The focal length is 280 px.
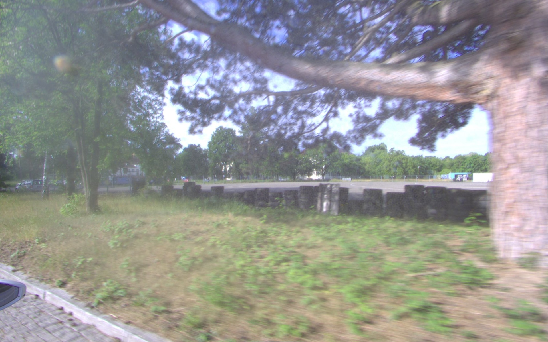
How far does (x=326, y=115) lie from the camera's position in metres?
8.92

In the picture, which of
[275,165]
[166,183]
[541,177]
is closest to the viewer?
[541,177]

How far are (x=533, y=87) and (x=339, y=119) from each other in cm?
757

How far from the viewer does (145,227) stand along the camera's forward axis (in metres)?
6.79

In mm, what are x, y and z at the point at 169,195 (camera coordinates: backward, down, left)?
(-13436, 890, 5015)

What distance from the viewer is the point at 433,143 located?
30.5ft

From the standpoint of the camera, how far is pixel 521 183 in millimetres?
3211

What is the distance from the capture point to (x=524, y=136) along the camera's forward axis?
318cm

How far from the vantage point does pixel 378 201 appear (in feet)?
32.0

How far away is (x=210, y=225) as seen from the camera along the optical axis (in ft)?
23.7

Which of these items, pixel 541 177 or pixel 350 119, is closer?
pixel 541 177

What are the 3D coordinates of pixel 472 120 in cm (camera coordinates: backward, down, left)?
(-834, -160, -590)

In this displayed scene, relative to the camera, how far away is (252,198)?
12.2 m

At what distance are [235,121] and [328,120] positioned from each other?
329 centimetres

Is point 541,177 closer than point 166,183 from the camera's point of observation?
Yes

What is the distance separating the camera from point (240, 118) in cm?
997

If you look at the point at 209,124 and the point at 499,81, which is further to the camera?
the point at 209,124

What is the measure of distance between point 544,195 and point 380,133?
667 cm

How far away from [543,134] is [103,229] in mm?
7710

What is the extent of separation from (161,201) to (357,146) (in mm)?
8773

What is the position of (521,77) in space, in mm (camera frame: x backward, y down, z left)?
(-3190, -1086, -2807)

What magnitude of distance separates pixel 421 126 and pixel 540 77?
27.3 ft

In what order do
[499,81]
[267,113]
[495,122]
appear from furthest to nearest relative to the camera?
[267,113] > [495,122] > [499,81]
